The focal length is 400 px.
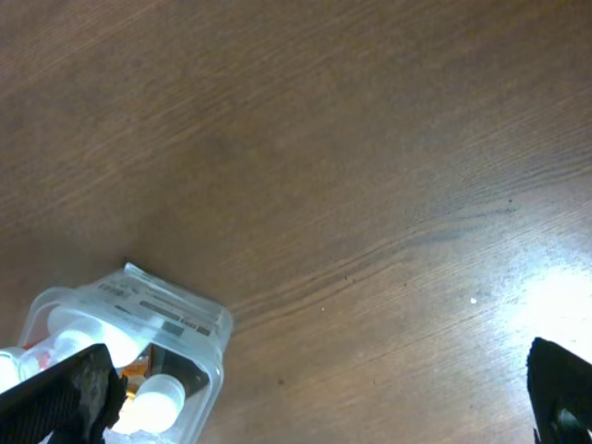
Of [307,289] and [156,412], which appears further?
[307,289]

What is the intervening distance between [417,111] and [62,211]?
1.021 ft

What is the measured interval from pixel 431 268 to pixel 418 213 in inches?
1.95

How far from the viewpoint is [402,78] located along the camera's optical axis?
0.313m

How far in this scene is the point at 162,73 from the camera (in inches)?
12.68

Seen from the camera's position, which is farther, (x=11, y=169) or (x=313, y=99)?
(x=11, y=169)

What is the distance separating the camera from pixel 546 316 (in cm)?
34.7

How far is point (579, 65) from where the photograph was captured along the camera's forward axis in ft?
1.000

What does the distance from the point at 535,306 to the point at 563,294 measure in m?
0.025

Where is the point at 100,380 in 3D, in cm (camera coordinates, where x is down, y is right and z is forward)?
(3.3, -4.1, 8.5)

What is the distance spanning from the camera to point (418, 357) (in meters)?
0.360

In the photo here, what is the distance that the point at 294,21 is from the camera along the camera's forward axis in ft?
1.016

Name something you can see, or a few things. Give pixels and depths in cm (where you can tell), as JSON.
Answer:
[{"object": "clear container", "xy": [162, 323]}, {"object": "wood-grain desk", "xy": [345, 147], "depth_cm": 32.6}]

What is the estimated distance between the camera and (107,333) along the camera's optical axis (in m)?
0.258

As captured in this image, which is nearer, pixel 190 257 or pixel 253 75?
pixel 253 75

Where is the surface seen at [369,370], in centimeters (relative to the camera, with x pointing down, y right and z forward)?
(13.6, 6.8, 36.5)

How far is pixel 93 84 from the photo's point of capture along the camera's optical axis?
32.7cm

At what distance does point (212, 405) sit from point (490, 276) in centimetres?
27.7
